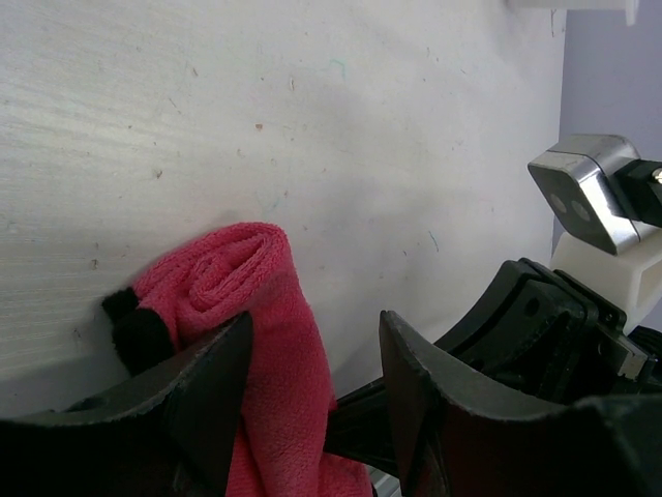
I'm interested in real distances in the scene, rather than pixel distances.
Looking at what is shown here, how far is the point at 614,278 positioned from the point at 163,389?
0.16 metres

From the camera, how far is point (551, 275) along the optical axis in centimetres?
17.4

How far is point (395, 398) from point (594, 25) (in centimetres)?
76.4

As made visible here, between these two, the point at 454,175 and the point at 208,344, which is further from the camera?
the point at 454,175

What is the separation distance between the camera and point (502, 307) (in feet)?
0.57

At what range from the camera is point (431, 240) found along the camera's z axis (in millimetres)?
304

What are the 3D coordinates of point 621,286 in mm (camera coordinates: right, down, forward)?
(106, 13, 149)

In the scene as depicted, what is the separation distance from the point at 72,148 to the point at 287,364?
0.10m

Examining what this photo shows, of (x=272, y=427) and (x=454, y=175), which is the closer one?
(x=272, y=427)

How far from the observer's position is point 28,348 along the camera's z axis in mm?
111

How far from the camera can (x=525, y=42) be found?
46.4cm

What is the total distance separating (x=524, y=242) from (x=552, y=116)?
0.22m

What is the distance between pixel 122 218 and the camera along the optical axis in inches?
5.05

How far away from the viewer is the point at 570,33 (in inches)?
25.75

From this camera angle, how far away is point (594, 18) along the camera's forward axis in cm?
63.4

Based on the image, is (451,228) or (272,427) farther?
(451,228)

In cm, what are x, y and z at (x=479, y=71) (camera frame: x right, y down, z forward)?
(12.7, -16.1, 35.8)

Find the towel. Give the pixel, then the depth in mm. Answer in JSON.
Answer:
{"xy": [238, 274], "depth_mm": 132}
